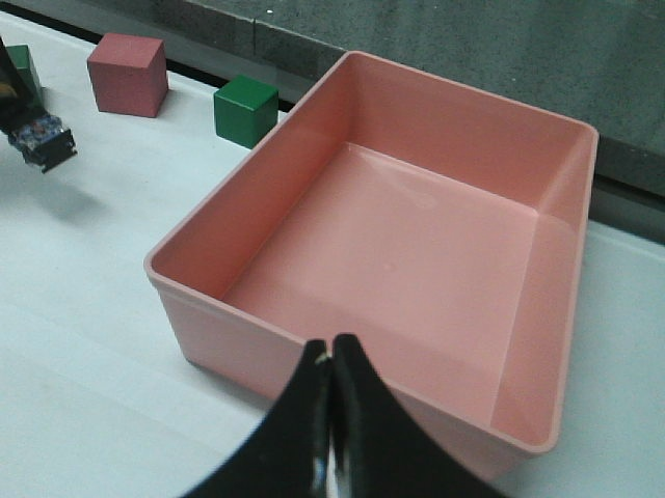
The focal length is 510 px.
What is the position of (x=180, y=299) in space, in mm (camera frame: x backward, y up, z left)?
(-294, -36, 85)

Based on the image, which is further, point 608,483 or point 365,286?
point 365,286

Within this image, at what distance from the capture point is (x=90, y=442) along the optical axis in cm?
32.0

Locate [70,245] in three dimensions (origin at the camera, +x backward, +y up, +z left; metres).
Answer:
(-0.423, -0.007, 0.212)

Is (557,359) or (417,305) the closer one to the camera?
(557,359)

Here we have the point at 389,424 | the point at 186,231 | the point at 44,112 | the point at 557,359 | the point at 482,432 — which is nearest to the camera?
the point at 389,424

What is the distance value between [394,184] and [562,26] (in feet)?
1.021

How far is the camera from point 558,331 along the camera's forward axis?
31.0 cm

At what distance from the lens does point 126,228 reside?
0.442m

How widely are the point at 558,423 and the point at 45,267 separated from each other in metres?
0.374

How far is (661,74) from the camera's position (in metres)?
0.564

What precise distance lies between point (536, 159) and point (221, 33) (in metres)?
0.347

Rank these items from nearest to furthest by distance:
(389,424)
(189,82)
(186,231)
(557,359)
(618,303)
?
1. (389,424)
2. (557,359)
3. (186,231)
4. (618,303)
5. (189,82)

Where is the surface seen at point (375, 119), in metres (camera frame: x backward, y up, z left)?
(-0.529, 0.121, -0.048)

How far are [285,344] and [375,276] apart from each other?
17.0cm

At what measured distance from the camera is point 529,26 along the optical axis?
60.9 cm

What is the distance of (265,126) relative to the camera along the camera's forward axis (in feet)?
1.752

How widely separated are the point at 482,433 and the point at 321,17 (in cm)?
45.2

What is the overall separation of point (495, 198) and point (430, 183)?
0.219 ft

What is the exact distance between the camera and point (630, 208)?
1.652 feet

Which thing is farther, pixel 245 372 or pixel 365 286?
pixel 365 286

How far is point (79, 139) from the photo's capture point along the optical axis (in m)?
0.513

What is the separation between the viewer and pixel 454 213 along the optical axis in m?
0.501
